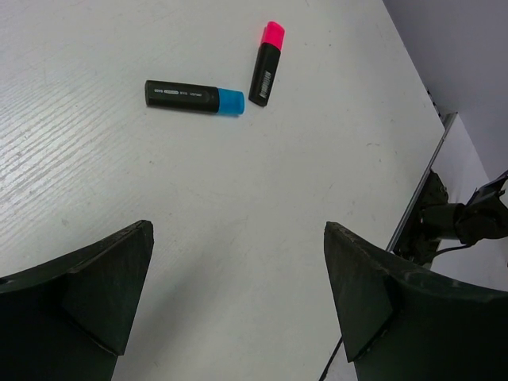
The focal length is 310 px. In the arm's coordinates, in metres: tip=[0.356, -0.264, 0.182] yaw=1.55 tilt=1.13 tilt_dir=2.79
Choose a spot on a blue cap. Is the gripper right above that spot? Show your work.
Blue cap: pixel (232, 102)
Spot straight below the gripper: (139, 232)
Offset right in the image ≈ 0.085 m
Offset up in the image ≈ 0.139 m
Image right, in the arm's axes = (cos(yaw), sin(yaw)) = (cos(1.55), sin(1.55)) = (0.021, 1.000)
Image up, in the arm's axes = (-sin(yaw), cos(yaw)) = (-1.000, 0.021)
Move = offset right · image right + offset up · image up = 0.085 · (0.021, 1.000) + 0.139 · (-1.000, 0.021) = (-0.137, 0.088) m
New position = tip + move = (0.356, -0.264) + (-0.137, 0.088) = (0.219, -0.176) m
Distance to move = √((-0.137)² + 0.088²) = 0.163 m
Lined up (within 0.02 m)? 0.163 ≥ 0.02, so no
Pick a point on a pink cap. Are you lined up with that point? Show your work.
Pink cap: pixel (274, 32)
Spot straight below the gripper: (139, 232)
Offset right in the image ≈ 0.140 m
Offset up in the image ≈ 0.243 m
Image right, in the arm's axes = (cos(yaw), sin(yaw)) = (cos(1.55), sin(1.55)) = (0.021, 1.000)
Image up, in the arm's axes = (-sin(yaw), cos(yaw)) = (-1.000, 0.021)
Move = offset right · image right + offset up · image up = 0.140 · (0.021, 1.000) + 0.243 · (-1.000, 0.021) = (-0.240, 0.145) m
New position = tip + move = (0.356, -0.264) + (-0.240, 0.145) = (0.116, -0.119) m
Distance to move = √((-0.240)² + 0.145²) = 0.280 m
Lined up (within 0.02 m)? 0.280 ≥ 0.02, so no
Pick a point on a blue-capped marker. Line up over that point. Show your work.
Blue-capped marker: pixel (210, 99)
Spot straight below the gripper: (139, 232)
Offset right in the image ≈ 0.059 m
Offset up in the image ≈ 0.136 m
Image right, in the arm's axes = (cos(yaw), sin(yaw)) = (cos(1.55), sin(1.55)) = (0.021, 1.000)
Image up, in the arm's axes = (-sin(yaw), cos(yaw)) = (-1.000, 0.021)
Move = offset right · image right + offset up · image up = 0.059 · (0.021, 1.000) + 0.136 · (-1.000, 0.021) = (-0.135, 0.062) m
New position = tip + move = (0.356, -0.264) + (-0.135, 0.062) = (0.221, -0.202) m
Distance to move = √((-0.135)² + 0.062²) = 0.149 m
Lined up already (within 0.02 m)? 0.149 ≥ 0.02, so no
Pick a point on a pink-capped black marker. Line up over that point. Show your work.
Pink-capped black marker: pixel (268, 53)
Spot straight below the gripper: (139, 232)
Offset right in the image ≈ 0.133 m
Offset up in the image ≈ 0.213 m
Image right, in the arm's axes = (cos(yaw), sin(yaw)) = (cos(1.55), sin(1.55)) = (0.021, 1.000)
Image up, in the arm's axes = (-sin(yaw), cos(yaw)) = (-1.000, 0.021)
Move = offset right · image right + offset up · image up = 0.133 · (0.021, 1.000) + 0.213 · (-1.000, 0.021) = (-0.210, 0.137) m
New position = tip + move = (0.356, -0.264) + (-0.210, 0.137) = (0.146, -0.127) m
Distance to move = √((-0.210)² + 0.137²) = 0.251 m
Lined up already (within 0.02 m)? 0.251 ≥ 0.02, so no
